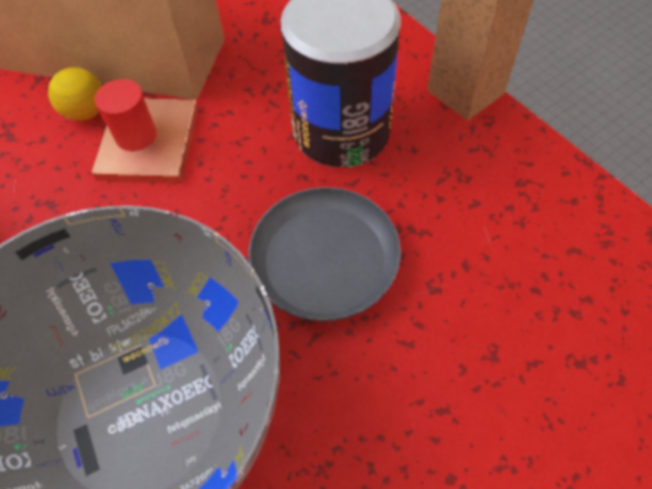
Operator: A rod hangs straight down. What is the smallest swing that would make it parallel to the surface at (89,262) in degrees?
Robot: 23 degrees
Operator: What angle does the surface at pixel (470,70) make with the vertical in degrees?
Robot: 0 degrees
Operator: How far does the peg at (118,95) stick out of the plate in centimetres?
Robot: 4 cm
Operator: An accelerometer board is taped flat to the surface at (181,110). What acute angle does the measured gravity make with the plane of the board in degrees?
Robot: 90 degrees
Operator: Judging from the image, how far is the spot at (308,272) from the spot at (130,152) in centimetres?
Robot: 17 cm
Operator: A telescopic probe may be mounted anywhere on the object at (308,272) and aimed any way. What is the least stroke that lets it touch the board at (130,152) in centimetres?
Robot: 8 cm
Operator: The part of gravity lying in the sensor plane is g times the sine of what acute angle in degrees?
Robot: 30 degrees
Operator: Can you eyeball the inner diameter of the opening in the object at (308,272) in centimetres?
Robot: 10 cm
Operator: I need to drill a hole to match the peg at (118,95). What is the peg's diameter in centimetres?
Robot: 3 cm
